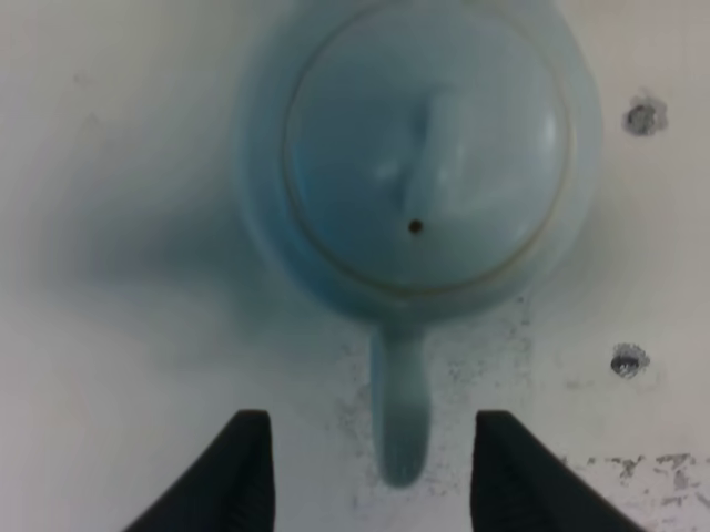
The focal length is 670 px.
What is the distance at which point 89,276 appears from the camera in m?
0.18

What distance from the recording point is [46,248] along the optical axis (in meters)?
0.18

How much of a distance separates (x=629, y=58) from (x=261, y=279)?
11.5cm

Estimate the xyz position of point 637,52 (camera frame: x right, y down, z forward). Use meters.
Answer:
(0.073, -0.058, 0.179)

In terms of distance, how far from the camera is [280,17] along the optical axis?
0.558 feet

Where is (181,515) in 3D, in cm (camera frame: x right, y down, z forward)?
(-2.3, 3.1, 8.7)

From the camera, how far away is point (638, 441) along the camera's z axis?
0.21 metres

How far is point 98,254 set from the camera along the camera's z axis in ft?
0.60

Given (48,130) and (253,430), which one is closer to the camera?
(253,430)

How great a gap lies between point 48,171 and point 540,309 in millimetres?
139

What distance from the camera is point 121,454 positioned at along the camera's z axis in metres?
0.20

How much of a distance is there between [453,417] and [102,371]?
0.10 meters

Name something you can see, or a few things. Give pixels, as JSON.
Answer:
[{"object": "blue porcelain teapot", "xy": [427, 155]}]

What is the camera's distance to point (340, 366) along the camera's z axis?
0.638ft

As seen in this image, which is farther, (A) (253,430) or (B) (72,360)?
(B) (72,360)

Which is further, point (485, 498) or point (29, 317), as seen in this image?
point (29, 317)

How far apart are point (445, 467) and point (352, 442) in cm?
3.0

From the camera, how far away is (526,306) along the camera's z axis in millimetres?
194
